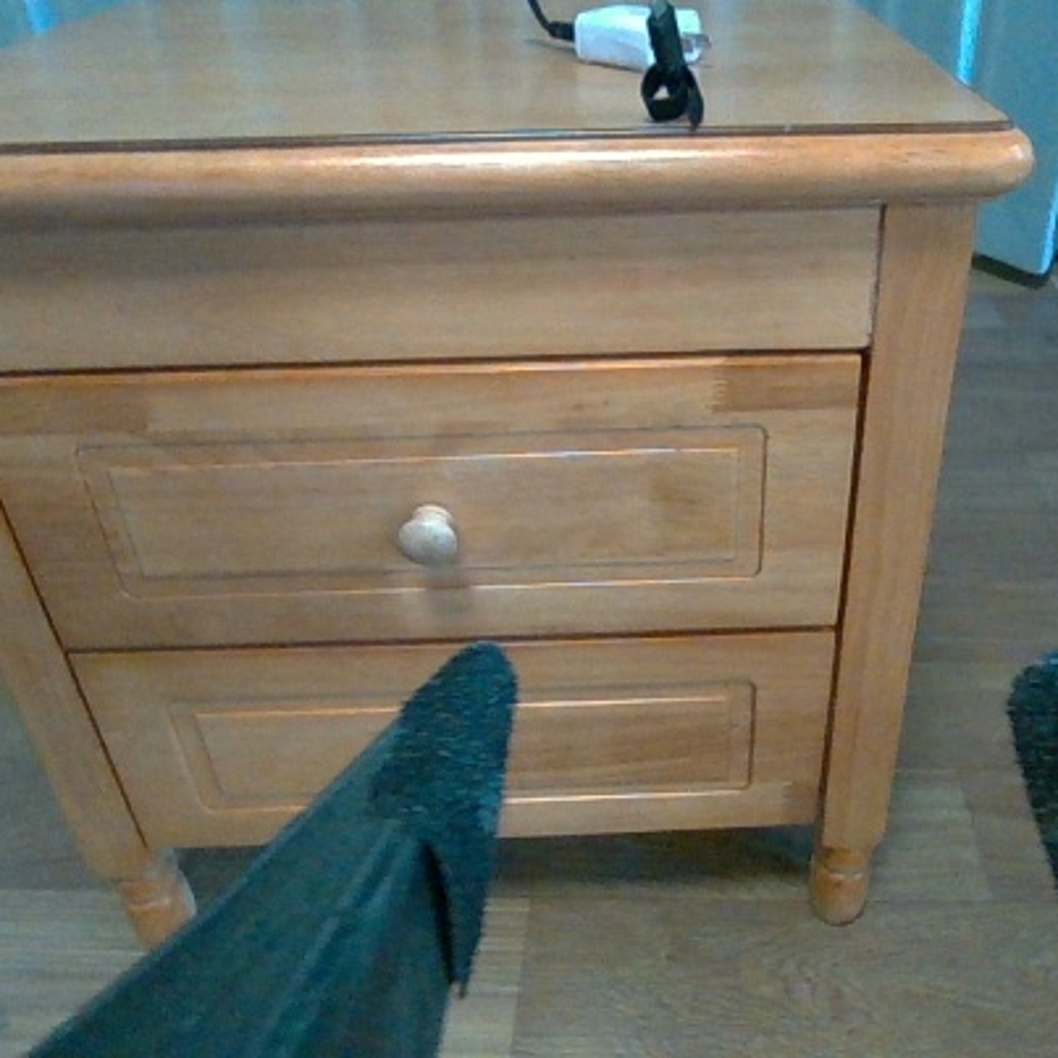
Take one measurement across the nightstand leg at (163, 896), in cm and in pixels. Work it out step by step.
Actual size ≈ 3.6 cm
Edges: (128, 914), (187, 885)
Apparent size = √((187 - 128)² + (914 - 885)²) = 66 px
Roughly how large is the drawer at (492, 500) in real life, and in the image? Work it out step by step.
Actual size ≈ 36.5 cm
Edges: (9, 514), (849, 491)
Apparent size = √((849 - 9)² + (514 - 491)²) = 840 px
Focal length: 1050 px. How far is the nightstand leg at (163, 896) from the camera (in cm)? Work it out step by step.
Distance from the camera = focal length · actual size / apparent size = 1050 · 3.6 / 66 = 57.3 cm
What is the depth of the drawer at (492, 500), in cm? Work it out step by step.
Distance from the camera = focal length · actual size / apparent size = 1050 · 36.5 / 840 = 45.6 cm
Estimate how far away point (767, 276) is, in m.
0.406
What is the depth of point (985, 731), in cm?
76.6
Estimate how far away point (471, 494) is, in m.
0.451
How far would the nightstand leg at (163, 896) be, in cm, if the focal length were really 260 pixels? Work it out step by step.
Distance from the camera = focal length · actual size / apparent size = 260 · 3.6 / 66 = 14.2 cm
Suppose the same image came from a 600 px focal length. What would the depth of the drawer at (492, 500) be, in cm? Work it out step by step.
Distance from the camera = focal length · actual size / apparent size = 600 · 36.5 / 840 = 26.1 cm
